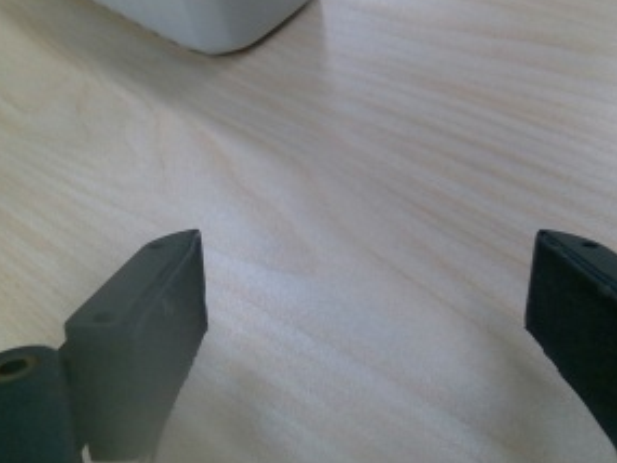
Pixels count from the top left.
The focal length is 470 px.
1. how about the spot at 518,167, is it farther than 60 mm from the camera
Yes.
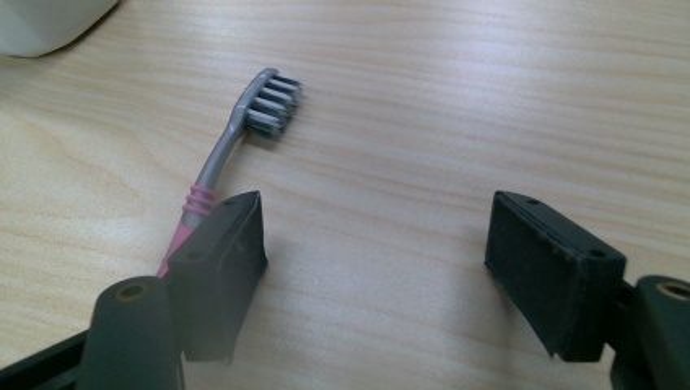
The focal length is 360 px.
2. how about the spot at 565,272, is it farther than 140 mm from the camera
No.
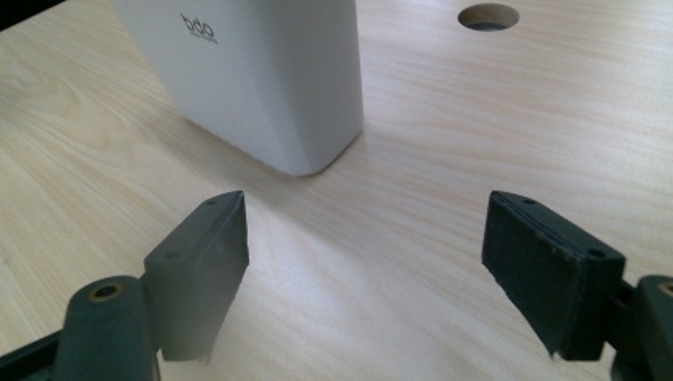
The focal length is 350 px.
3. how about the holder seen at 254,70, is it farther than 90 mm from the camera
Yes.
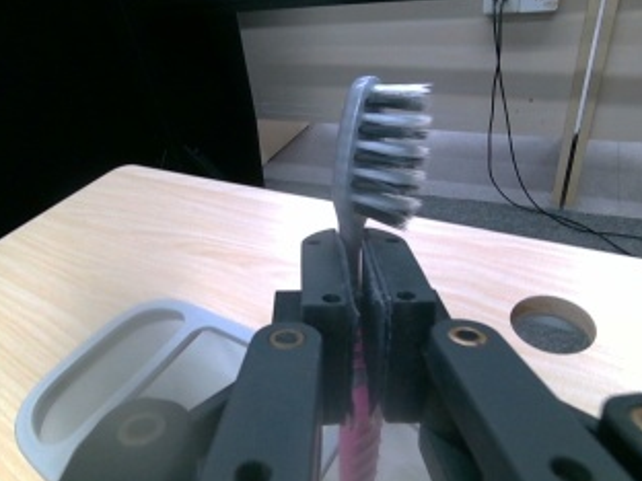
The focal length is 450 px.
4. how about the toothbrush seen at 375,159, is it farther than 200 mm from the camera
No.
